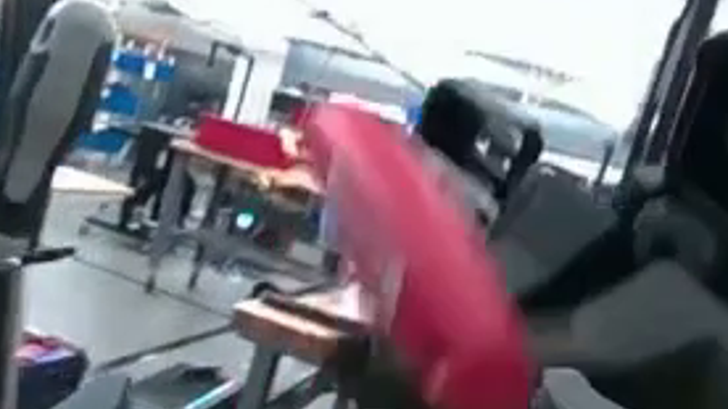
Operator: I'd like to know which is nearer the camera: the spot at pixel (222,191) or the red handle near (425,302).
Robot: red handle near (425,302)
Operator: Give me the depth of the spot at pixel (286,38). Measure in metres.
Robot: 5.20
Operator: Which is nearer to the camera, would you say: the spot at pixel (652,349) or the spot at pixel (666,186)?
Robot: spot at pixel (652,349)
Operator: Give me the depth of the spot at pixel (154,164). Measure in metres.
Robot: 5.36
Operator: Tell me if the spot at pixel (607,48) is beyond 3 metres from the camera. Write 1 for yes and 0 for no.
Robot: 1
Operator: Camera distance of the spot at pixel (378,30) in metres?
Robot: 5.06
